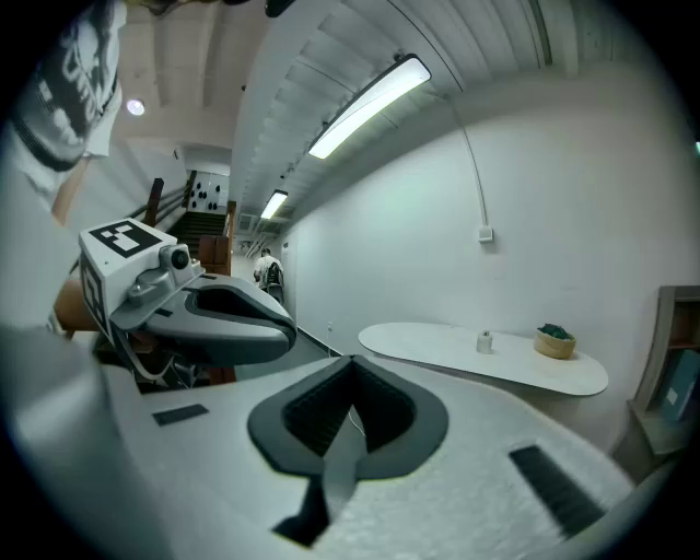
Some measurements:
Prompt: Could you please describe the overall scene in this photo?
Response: This is a wide, fisheye view of an indoor space with pale walls, long ceiling lights and a staircase in the background. A gripper fills the foreground, and a second one with black-and-white square markers is on the left, near a person. On the right, a white rounded surface holds a small whitish object and a tan basket-like holder with something dark green in it.

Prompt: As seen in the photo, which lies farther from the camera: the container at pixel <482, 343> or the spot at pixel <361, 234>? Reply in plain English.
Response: Checking the container at pixel <482, 343> against the spot at pixel <361, 234>, the farther from the camera turns out to be the spot at pixel <361, 234>.

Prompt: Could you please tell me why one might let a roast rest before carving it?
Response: Resting helps the meat hold on to more of its juices when it is cut.

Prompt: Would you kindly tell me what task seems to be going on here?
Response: Unclear; perhaps moving hand-held grippers around

